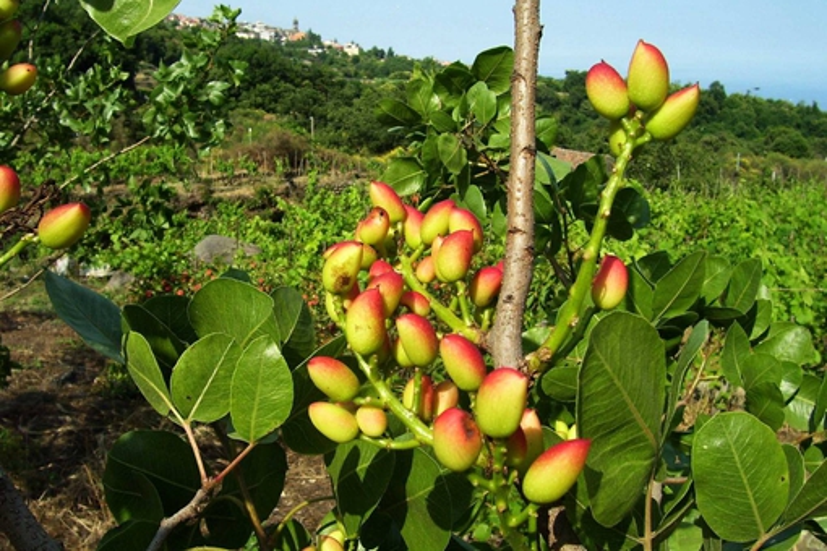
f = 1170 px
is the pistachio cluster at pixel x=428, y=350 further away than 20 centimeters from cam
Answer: yes
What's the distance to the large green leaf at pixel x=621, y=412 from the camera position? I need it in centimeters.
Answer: ~37.0 centimeters
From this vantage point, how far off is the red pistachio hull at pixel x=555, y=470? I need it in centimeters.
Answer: ~35.6 centimeters
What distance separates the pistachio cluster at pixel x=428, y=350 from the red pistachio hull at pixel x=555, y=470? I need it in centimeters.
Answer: ~6.3 centimeters
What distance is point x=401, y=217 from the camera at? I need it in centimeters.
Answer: ~46.4 centimeters
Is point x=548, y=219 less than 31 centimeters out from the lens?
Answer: no
